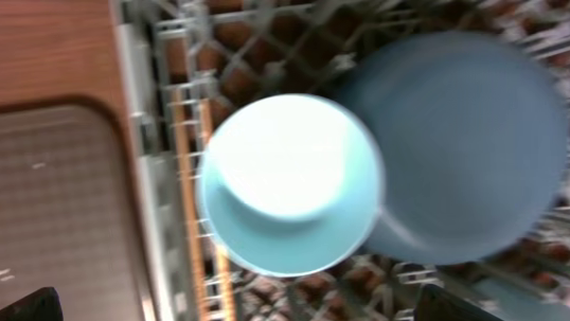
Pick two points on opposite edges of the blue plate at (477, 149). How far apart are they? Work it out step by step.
Actual size: about 17.7 cm
Edges: (436, 33), (483, 257)
Size in the image = sqrt((483 - 436)^2 + (257 - 33)^2) = 229 px
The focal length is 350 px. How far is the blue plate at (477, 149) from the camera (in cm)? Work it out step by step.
Depth = focal length * actual size / size in the image = 350 * 17.7 / 229 = 27.1 cm
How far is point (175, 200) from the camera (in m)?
0.330
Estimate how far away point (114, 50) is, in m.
0.342
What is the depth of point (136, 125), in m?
0.257
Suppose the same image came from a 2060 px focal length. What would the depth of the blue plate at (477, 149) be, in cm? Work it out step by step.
Depth = focal length * actual size / size in the image = 2060 * 17.7 / 229 = 159.2 cm
